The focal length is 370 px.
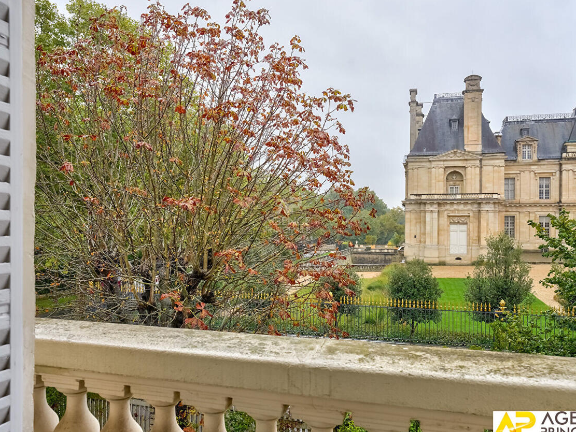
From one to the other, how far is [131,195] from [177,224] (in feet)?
1.31

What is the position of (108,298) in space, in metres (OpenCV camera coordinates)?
(-1.50, 0.69, 3.06)

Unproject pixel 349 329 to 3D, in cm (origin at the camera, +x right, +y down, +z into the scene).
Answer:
(140, 259, 839)

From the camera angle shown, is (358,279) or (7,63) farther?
(358,279)

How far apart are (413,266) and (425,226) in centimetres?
422

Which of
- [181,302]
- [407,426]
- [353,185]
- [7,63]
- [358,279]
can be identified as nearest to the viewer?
[7,63]

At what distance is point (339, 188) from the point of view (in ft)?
9.63

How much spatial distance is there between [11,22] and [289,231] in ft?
8.72

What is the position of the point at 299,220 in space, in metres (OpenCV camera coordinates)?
(0.10, 0.04, 3.17)

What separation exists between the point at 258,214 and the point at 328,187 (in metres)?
0.65

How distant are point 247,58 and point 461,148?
40.6 feet

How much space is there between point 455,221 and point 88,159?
1245 centimetres

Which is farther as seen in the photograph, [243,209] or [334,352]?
[243,209]

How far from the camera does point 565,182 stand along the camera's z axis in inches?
456

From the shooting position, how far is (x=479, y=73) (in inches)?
514

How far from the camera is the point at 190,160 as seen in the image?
3.22m

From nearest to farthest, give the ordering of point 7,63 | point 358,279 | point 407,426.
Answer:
point 7,63 < point 407,426 < point 358,279

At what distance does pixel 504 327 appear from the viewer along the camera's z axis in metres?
4.82

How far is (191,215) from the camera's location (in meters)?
2.54

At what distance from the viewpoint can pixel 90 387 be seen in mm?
831

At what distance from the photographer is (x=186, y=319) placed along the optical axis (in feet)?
7.13

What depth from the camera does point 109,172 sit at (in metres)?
2.97
